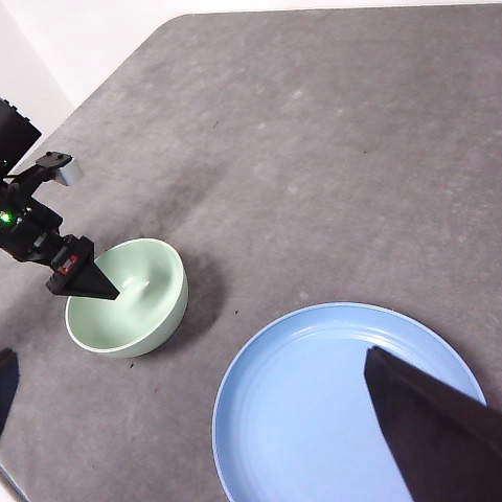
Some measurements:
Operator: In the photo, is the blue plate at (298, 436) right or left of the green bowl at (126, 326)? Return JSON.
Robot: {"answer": "right"}
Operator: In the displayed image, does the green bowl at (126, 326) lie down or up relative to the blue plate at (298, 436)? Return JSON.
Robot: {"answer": "up"}
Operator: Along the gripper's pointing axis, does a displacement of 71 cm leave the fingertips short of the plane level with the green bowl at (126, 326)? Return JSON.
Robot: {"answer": false}
